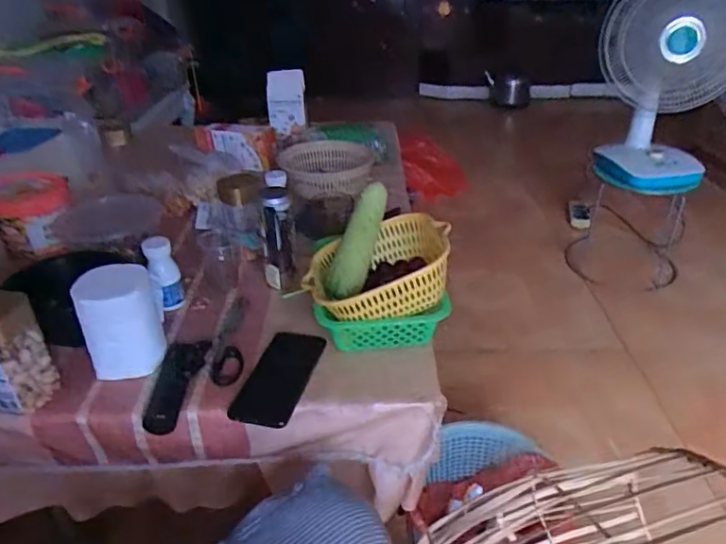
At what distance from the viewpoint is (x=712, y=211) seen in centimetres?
193.2

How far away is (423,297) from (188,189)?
66.3cm

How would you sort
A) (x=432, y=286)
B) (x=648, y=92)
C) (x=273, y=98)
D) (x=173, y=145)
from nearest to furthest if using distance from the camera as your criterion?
1. (x=432, y=286)
2. (x=173, y=145)
3. (x=273, y=98)
4. (x=648, y=92)

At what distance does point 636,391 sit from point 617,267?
1.818 ft

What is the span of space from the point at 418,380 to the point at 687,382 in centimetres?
89.2

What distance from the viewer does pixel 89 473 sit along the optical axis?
2.431ft

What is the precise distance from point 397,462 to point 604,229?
4.592ft

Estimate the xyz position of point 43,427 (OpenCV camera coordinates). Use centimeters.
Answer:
(-38.2, 18.6, 66.2)

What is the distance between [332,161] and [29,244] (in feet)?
2.065

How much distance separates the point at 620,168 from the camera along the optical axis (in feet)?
4.681

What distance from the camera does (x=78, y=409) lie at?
2.183ft

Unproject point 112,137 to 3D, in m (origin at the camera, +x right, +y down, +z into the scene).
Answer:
(-0.520, -0.279, 1.145)

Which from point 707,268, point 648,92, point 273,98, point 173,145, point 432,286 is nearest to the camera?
point 432,286

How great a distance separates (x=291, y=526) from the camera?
47.5 cm

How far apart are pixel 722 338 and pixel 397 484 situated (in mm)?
1072

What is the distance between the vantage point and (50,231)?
3.050 feet

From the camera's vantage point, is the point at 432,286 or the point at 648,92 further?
the point at 648,92

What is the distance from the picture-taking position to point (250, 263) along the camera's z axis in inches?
37.67

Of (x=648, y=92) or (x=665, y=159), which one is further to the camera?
(x=648, y=92)

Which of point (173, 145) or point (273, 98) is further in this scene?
point (273, 98)

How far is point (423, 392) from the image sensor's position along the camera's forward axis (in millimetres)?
684

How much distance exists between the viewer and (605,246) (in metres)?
1.719

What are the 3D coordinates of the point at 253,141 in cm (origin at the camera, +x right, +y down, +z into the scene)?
(-25.2, -30.4, 127.3)
